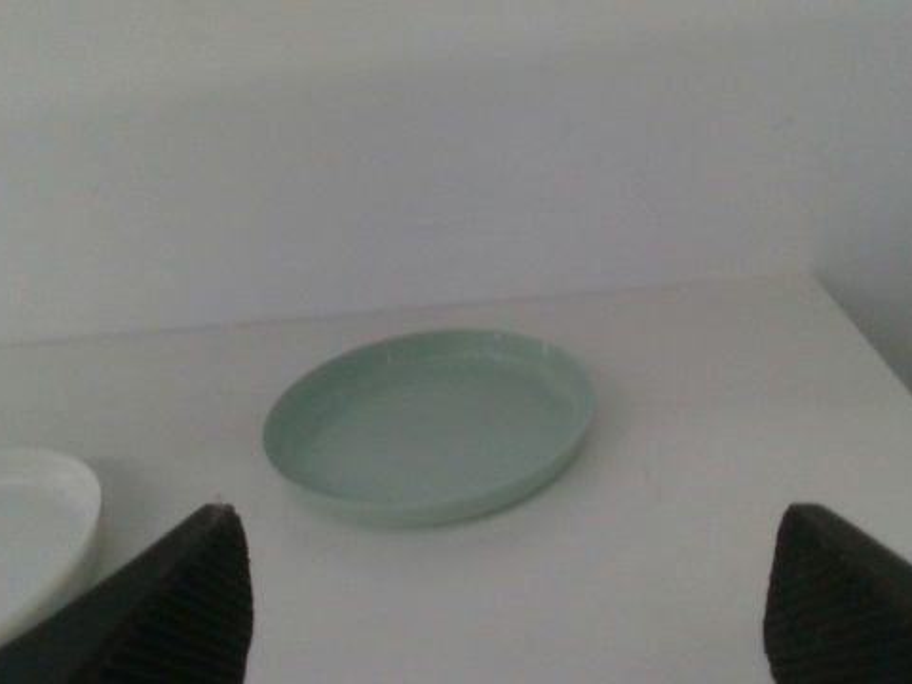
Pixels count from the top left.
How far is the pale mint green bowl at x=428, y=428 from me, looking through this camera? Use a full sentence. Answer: The scene depth at the pale mint green bowl is 485 millimeters.
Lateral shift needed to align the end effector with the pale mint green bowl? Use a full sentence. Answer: Seen from the wrist camera, the pale mint green bowl is offset from the fingertips by 26 millimeters to the left.
